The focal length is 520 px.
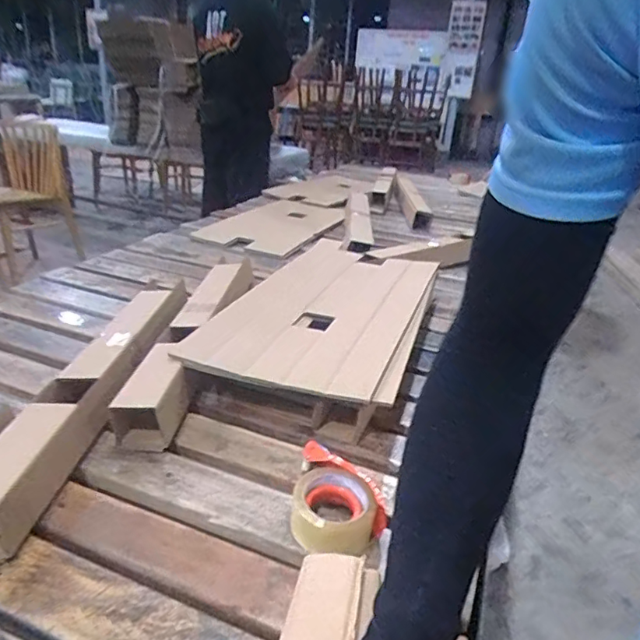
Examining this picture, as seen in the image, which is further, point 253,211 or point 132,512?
point 253,211

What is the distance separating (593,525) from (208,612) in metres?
1.29

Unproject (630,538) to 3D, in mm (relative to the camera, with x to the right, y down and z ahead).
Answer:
(844, 594, 1420)

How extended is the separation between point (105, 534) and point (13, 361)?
1.613 feet

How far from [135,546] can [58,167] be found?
2455mm

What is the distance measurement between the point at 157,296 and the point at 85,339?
171 mm

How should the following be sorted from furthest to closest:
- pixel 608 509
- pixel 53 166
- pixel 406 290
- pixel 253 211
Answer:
pixel 53 166 → pixel 253 211 → pixel 608 509 → pixel 406 290

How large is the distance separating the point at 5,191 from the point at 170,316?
2000mm

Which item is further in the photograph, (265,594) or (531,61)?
(265,594)

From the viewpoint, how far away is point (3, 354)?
0.99m

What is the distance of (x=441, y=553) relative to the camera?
35.9 cm

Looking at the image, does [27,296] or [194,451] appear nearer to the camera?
[194,451]

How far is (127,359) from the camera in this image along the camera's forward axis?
878 millimetres

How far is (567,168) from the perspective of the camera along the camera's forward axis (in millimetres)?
283

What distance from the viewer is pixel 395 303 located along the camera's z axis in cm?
109.8

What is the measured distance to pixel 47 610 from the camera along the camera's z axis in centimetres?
53.8

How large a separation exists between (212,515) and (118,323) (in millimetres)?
440

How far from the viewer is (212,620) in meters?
0.54

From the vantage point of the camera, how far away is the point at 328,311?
3.442ft

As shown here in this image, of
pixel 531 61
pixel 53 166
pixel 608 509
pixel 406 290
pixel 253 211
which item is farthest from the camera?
pixel 53 166

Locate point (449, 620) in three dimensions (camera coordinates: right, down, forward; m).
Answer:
(0.089, 0.207, 0.360)

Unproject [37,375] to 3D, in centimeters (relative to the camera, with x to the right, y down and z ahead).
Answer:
(-51.0, 10.1, 94.4)

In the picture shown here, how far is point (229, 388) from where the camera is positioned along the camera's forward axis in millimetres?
924
